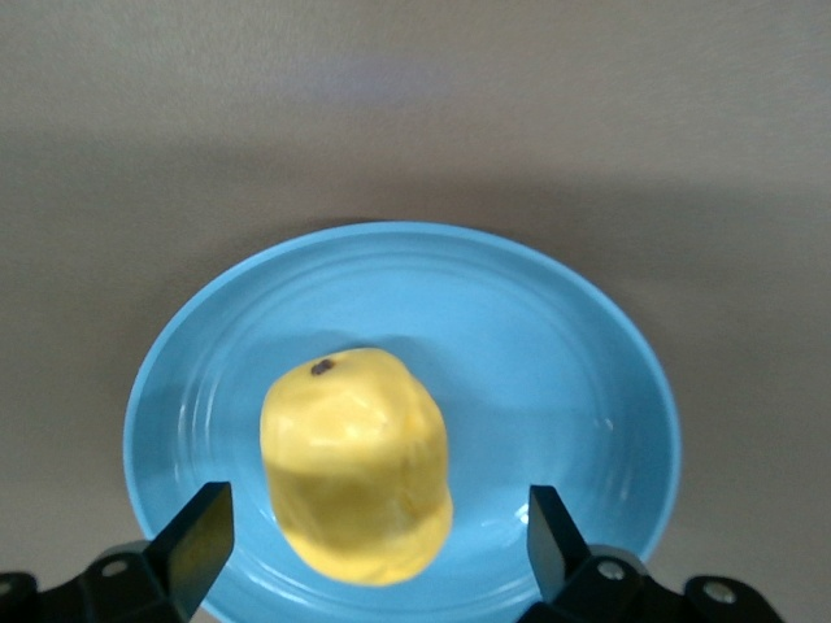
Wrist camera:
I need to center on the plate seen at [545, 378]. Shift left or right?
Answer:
Right.
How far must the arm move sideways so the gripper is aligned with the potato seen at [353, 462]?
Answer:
Left 0.009 metres.
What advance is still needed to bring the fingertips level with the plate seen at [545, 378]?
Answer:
0.023 metres.
